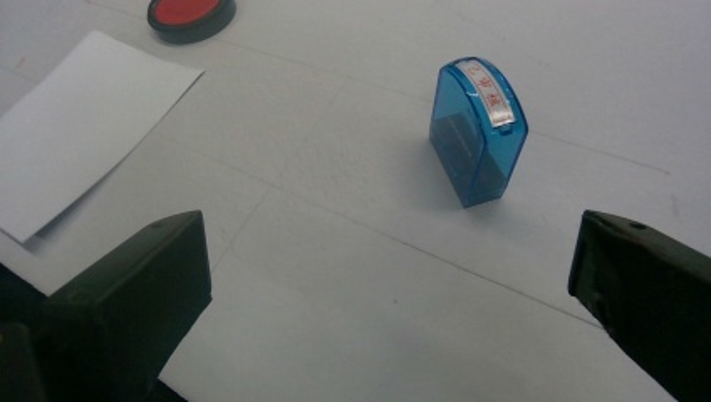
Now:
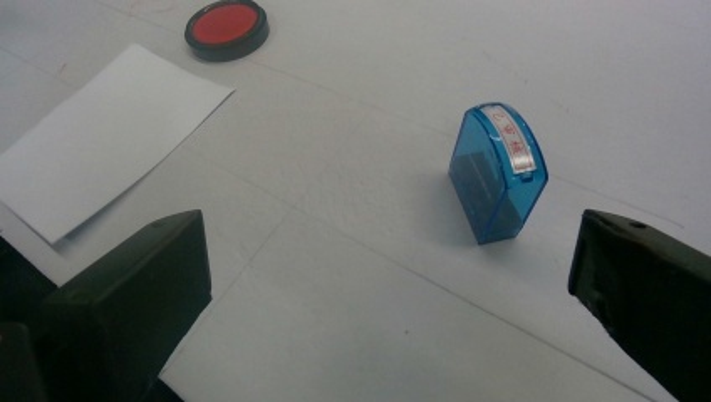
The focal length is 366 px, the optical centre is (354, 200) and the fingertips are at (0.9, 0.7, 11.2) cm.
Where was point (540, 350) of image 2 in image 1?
[531, 308]
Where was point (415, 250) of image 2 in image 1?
[399, 218]
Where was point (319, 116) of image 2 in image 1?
[293, 91]
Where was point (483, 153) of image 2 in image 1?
[462, 112]
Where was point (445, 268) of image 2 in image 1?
[431, 234]
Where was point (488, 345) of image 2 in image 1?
[479, 308]
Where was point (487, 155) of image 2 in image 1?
[465, 114]
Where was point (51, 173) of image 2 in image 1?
[16, 171]
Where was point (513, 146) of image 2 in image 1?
[491, 99]
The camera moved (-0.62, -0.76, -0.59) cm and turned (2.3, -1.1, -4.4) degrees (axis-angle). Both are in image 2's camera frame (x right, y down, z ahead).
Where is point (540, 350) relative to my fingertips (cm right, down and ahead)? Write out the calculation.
In image 1: (531, 308)
Lens distortion: small, but the point shifts too little to triangulate reliably
Estimated depth ~ 16.2 cm
Right of the camera ~ 8.3 cm
Down from the camera ~ 6.8 cm
Offset = (right, down, depth) - fingertips = (8.3, 6.8, 16.2) - (0.9, 0.7, 11.2) = (7.4, 6.1, 5.0) cm
Between the fingers? no
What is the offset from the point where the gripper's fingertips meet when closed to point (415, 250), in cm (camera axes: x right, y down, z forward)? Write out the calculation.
In image 1: (399, 218)
Lens distortion: small
Corrected for the turn = (399, 218) rotated by (-2.3, 1.1, 4.4) degrees = (404, 237)
Parallax in y = 237 - 250 = -13 px
Pixels from centre = 237 - 200 = 37 px
Depth = (focal length * move down - pixels from centre * move ahead) / parallax = (366 * (-0.76) - 37 * (-0.59)) / (-13) = (-278.16 - (-21.83)) / (-13) = -256.33 / (-13) = 19.7 cm
Right of the camera = (x - centre x) * depth / focal length = (415 - 354) * 19.7 / 366 = 3.3 cm
Down from the camera = (y - centre y) * depth / focal length = (250 - 200) * 19.7 / 366 = 2.7 cm
Offset = (right, down, depth) - fingertips = (3.3, 2.7, 19.7) - (0.9, 0.7, 11.2) = (2.4, 2.0, 8.5) cm
Between the fingers? no
